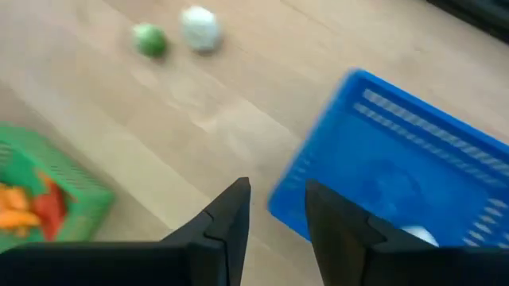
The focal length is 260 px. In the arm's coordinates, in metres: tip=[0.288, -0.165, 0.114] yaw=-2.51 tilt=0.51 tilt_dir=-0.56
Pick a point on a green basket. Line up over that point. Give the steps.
Green basket: at (29, 154)
Going straight down, the gripper lands at: (293, 182)
Gap right in the image ≈ -0.220 m
Gap up in the image ≈ 0.021 m
Image right, in the arm's axes = (cos(yaw), sin(yaw)) = (cos(-2.51), sin(-2.51)) = (-0.807, -0.590)
Image up, in the arm's axes = (-sin(yaw), cos(yaw)) = (0.590, -0.807)
Move = gap right × image right + gap up × image up = -0.220 × (-0.807, -0.590) + 0.021 × (0.590, -0.807) = (0.190, 0.113) m
Goal = tip + move = (0.288, -0.165) + (0.190, 0.113) = (0.478, -0.052) m
Distance to move = √(0.190² + 0.113²) = 0.221 m
Lined up already (within 0.02 m)? 0.221 ≥ 0.02, so no
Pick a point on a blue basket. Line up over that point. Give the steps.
Blue basket: at (406, 160)
Going straight down, the gripper lands at: (293, 182)
Gap right in the image ≈ 0.087 m
Gap up in the image ≈ 0.017 m
Image right, in the arm's axes = (cos(yaw), sin(yaw)) = (cos(-2.51), sin(-2.51)) = (-0.807, -0.590)
Image up, in the arm's axes = (-sin(yaw), cos(yaw)) = (0.590, -0.807)
Move = gap right × image right + gap up × image up = 0.087 × (-0.807, -0.590) + 0.017 × (0.590, -0.807) = (-0.060, -0.065) m
Goal = tip + move = (0.288, -0.165) + (-0.060, -0.065) = (0.228, -0.230) m
Distance to move = √((-0.060)² + (-0.065)²) = 0.088 m
Lined up already (within 0.02 m)? 0.088 ≥ 0.02, so no
